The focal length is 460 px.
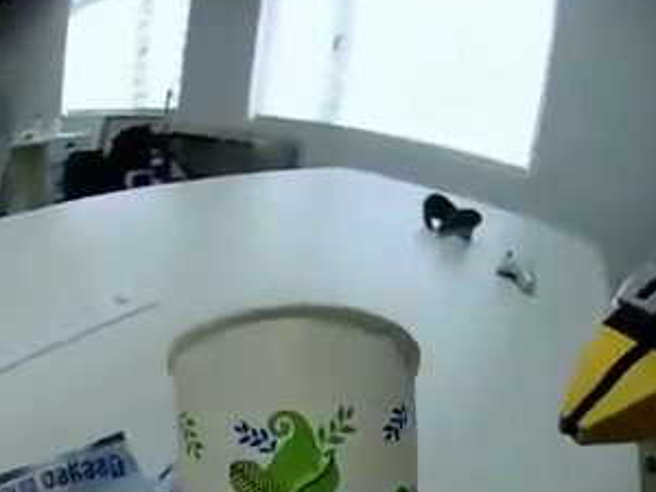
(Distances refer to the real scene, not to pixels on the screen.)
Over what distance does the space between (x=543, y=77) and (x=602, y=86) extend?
0.303 metres

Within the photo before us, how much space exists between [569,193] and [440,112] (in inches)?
30.50

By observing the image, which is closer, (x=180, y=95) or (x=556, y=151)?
(x=556, y=151)

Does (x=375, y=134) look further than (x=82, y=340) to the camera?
Yes

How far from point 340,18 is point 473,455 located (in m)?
2.649

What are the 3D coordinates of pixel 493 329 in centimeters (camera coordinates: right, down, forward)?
(23.3, 10.8, 61.5)

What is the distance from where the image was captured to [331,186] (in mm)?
1503

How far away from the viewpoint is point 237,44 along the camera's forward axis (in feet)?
9.306

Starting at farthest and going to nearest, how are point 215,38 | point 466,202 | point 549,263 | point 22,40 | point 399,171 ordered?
point 22,40 > point 215,38 > point 399,171 > point 466,202 > point 549,263

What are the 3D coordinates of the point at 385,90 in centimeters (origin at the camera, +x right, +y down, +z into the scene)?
(32.7, -87.6, 247.6)

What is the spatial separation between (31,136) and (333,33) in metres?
2.206

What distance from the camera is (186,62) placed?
3.047 meters

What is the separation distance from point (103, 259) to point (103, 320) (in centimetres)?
21.2

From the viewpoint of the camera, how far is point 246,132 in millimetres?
2874

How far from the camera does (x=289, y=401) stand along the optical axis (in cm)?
9.2

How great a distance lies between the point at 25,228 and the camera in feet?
2.533

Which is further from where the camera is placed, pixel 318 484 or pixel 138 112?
pixel 138 112

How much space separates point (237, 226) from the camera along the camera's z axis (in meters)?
0.897

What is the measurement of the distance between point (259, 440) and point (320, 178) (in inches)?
62.81

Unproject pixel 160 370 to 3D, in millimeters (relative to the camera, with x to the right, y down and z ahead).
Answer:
(-154, 111, 394)

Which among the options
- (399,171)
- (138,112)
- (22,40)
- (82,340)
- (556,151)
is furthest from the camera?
(22,40)

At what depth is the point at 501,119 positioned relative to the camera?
7.230 feet

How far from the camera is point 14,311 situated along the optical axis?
0.457m
